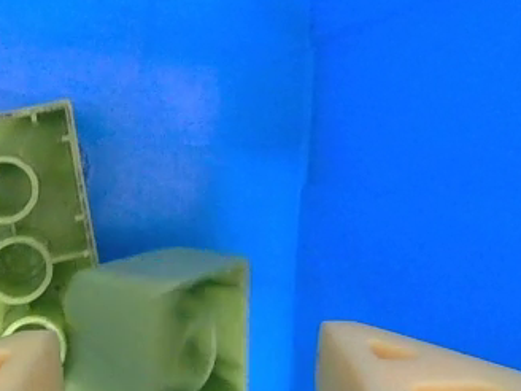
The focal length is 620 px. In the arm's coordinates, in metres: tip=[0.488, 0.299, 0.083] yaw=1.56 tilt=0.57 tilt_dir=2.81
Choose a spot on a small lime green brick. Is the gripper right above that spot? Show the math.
Small lime green brick: at (150, 366)
Going straight down, the gripper lands at: (174, 335)
Offset right in the picture ≈ -0.004 m
Offset up in the picture ≈ -0.005 m
Picture right, in the arm's axes = (cos(yaw), sin(yaw)) = (cos(1.56), sin(1.56)) = (0.011, 1.000)
Picture up, in the arm's axes = (-sin(yaw), cos(yaw)) = (-1.000, 0.011)
Move = offset right * picture right + offset up * picture up = -0.004 * (0.011, 1.000) + (-0.005) * (-1.000, 0.011) = (0.005, -0.004) m
Goal = tip + move = (0.488, 0.299) + (0.005, -0.004) = (0.493, 0.295) m
Length of the move = sqrt(0.005^2 + (-0.004)^2) = 0.006 m
Lined up (within 0.02 m)? 0.006 < 0.02, so yes
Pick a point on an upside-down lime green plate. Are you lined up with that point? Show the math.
Upside-down lime green plate: at (2, 223)
Going straight down, the gripper lands at: (174, 335)
Offset right in the picture ≈ -0.030 m
Offset up in the picture ≈ 0.019 m
Picture right, in the arm's axes = (cos(yaw), sin(yaw)) = (cos(1.56), sin(1.56)) = (0.011, 1.000)
Picture up, in the arm's axes = (-sin(yaw), cos(yaw)) = (-1.000, 0.011)
Move = offset right * picture right + offset up * picture up = -0.030 * (0.011, 1.000) + 0.019 * (-1.000, 0.011) = (-0.019, -0.030) m
Goal = tip + move = (0.488, 0.299) + (-0.019, -0.030) = (0.469, 0.269) m
Length of the move = sqrt((-0.019)^2 + (-0.030)^2) = 0.036 m
Lined up (within 0.02 m)? 0.036 >= 0.02, so no
